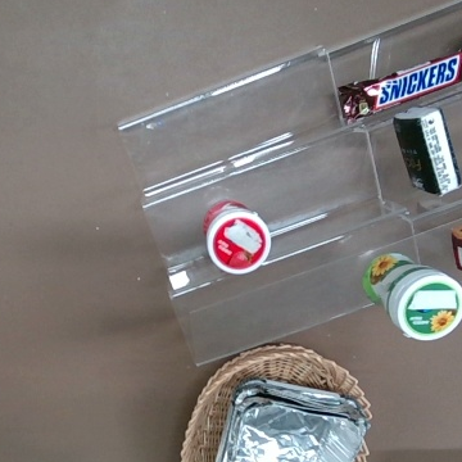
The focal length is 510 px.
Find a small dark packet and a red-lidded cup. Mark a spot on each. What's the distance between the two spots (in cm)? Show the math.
Small dark packet: at (426, 150), depth ≈ 42.3 cm
Red-lidded cup: at (235, 236), depth ≈ 41.8 cm
Offset across the image ≈ 17.4 cm
Depth offset = 42.3 - 41.8 = 0.5 cm
Distance = √(offset across the image² + depth offset²) = √(17.4² + 0.5²) = 17.4 cm
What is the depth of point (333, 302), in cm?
51.6
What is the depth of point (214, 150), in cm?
55.5
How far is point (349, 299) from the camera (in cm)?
51.6
